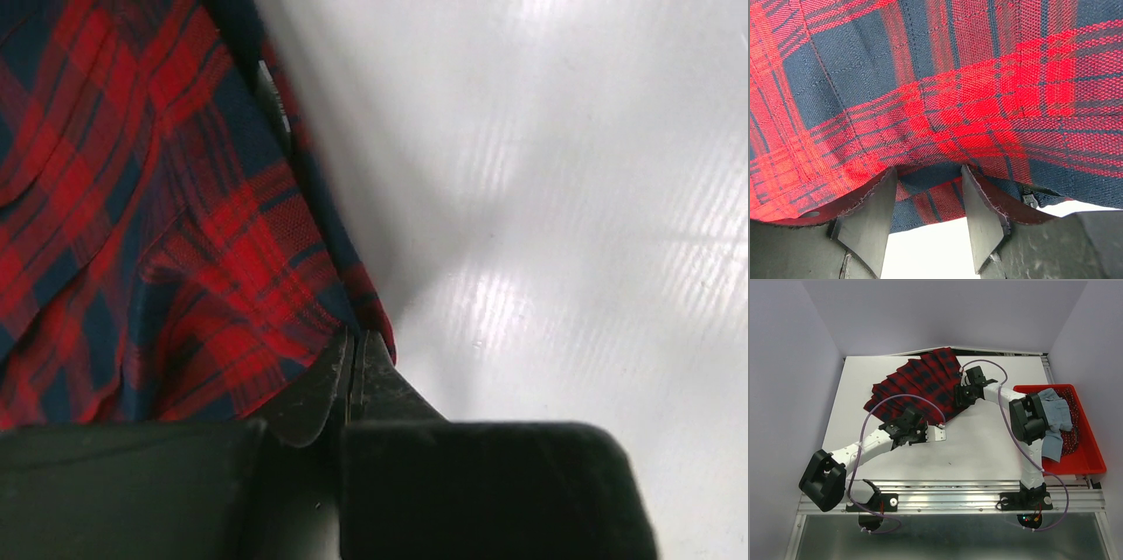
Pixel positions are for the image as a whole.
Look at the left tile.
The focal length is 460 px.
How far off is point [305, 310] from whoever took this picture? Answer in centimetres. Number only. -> 18.8
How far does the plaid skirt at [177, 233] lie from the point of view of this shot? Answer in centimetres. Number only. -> 20.8
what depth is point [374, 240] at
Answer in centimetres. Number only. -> 21.4
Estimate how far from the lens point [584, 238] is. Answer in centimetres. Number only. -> 17.9
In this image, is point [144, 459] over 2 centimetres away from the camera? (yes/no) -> yes
